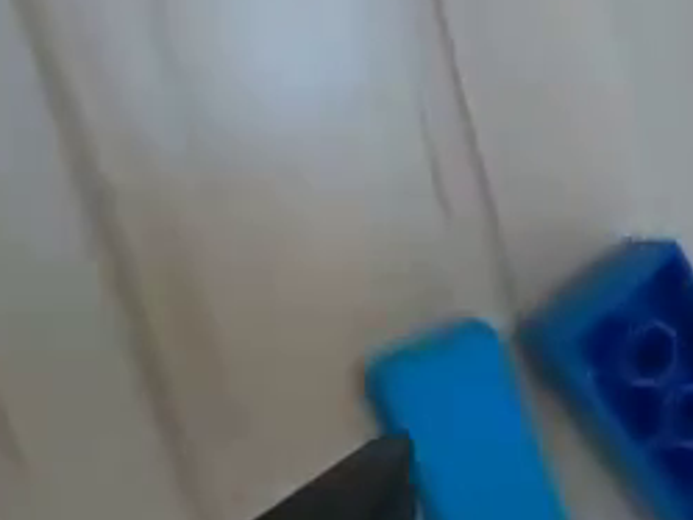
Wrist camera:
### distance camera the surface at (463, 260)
Roughly 0.180m from the viewpoint.

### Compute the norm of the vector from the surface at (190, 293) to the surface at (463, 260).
Roughly 0.052m in a straight line.

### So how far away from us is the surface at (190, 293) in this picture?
I'd estimate 0.170m.

